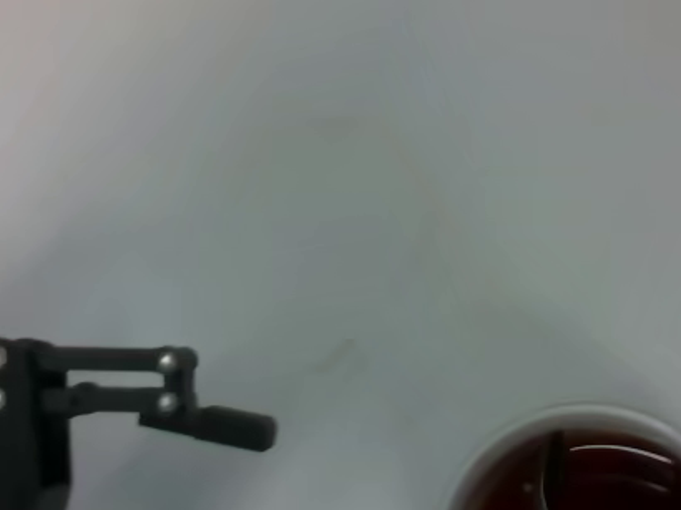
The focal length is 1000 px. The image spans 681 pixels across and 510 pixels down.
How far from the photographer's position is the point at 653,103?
0.36 meters

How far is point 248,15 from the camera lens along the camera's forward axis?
42.5 centimetres

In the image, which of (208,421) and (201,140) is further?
(201,140)

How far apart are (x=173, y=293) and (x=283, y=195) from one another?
57mm

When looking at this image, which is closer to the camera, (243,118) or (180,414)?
(180,414)

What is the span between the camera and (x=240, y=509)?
357mm

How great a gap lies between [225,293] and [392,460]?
93mm

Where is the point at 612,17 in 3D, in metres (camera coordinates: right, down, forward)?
(0.101, -0.088, 0.379)

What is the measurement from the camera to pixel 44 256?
1.360 feet

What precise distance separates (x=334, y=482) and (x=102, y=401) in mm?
132

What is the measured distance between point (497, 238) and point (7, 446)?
19.0 cm

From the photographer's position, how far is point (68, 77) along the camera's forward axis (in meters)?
0.44

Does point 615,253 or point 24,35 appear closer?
point 615,253

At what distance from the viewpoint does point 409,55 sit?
0.40 meters

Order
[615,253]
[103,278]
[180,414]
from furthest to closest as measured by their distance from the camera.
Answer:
[103,278] > [615,253] > [180,414]

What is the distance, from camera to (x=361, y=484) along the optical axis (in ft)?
1.14

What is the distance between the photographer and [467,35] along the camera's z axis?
39.3 cm

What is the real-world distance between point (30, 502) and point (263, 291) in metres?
0.16

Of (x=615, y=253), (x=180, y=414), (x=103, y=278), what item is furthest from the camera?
(x=103, y=278)

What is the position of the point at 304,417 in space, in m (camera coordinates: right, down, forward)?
(-0.013, 0.059, 0.362)

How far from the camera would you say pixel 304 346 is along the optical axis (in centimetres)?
37.0

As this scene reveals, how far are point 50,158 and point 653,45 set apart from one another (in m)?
0.24

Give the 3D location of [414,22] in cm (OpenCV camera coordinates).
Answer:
(2.9, -9.1, 40.2)
